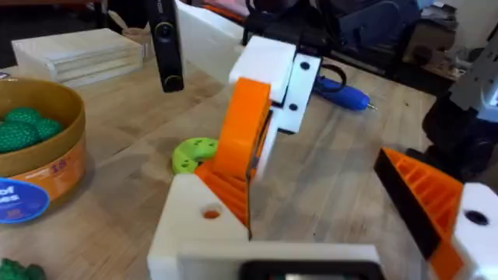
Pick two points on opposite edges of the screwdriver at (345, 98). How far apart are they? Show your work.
Actual size ≈ 4.9 cm
Edge pixels: (342, 107), (350, 86)
Size in pixels = √((350 − 342)² + (107 − 86)²) = 22 px
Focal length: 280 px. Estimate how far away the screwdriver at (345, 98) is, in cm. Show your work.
Distance = focal length × actual size ÷ size in pixels = 280 × 4.9 ÷ 22 = 62.4 cm
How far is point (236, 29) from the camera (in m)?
0.26
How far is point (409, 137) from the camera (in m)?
0.61
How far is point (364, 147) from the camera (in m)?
0.54
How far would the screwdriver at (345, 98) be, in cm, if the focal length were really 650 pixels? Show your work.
Distance = focal length × actual size ÷ size in pixels = 650 × 4.9 ÷ 22 = 144.8 cm
